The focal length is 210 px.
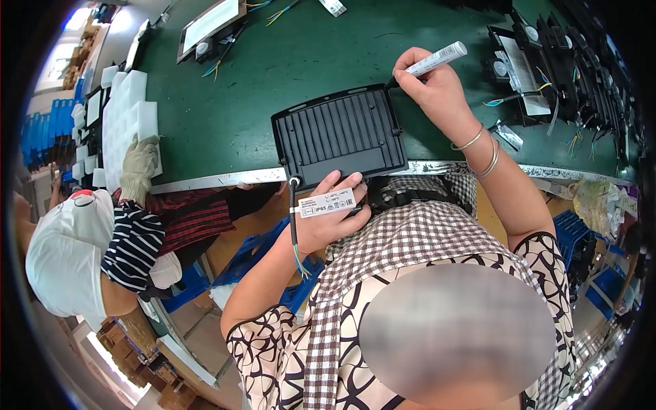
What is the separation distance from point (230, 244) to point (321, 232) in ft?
4.47

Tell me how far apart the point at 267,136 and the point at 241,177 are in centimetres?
8.3

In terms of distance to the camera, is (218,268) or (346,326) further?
(218,268)

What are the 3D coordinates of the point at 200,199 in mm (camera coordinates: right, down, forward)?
(-402, -18, 532)

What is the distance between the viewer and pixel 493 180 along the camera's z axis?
207 mm

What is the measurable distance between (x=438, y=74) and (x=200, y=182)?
1.429 feet

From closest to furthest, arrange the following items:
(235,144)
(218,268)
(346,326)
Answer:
(346,326) < (235,144) < (218,268)

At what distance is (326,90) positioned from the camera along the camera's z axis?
0.29 metres

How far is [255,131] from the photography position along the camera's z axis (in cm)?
32.6

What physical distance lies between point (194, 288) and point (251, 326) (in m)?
1.42

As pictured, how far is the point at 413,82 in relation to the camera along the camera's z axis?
18.4cm

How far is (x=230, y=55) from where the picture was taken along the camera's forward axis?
11.40 inches

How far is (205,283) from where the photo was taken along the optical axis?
52.20 inches

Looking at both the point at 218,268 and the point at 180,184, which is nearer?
the point at 180,184

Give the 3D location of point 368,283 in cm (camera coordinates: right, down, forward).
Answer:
(2.9, 6.8, 17.0)

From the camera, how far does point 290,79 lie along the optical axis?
0.29 meters

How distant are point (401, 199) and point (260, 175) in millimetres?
233

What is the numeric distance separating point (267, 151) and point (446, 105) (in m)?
0.28

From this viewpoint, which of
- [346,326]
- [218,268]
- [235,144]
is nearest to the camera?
[346,326]

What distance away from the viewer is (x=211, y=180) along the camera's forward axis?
35.5 cm

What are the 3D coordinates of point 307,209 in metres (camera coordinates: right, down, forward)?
(-0.034, 0.006, 0.260)

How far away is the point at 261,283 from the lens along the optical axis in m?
0.31
